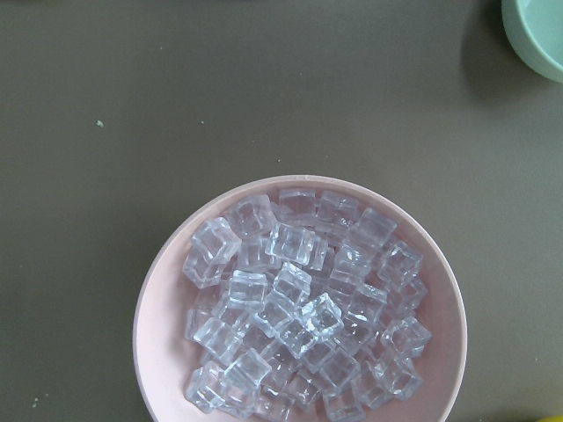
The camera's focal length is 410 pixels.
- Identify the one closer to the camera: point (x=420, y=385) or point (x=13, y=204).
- Point (x=420, y=385).
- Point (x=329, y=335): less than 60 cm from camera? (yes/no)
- Yes.
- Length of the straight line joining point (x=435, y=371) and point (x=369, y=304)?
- Around 5.8 cm.
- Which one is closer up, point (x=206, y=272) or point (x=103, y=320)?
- Point (x=206, y=272).
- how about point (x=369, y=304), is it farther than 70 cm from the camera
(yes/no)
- No.
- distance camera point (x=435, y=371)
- Around 26.2 cm.
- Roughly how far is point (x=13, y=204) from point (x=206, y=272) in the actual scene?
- Around 19.1 cm.
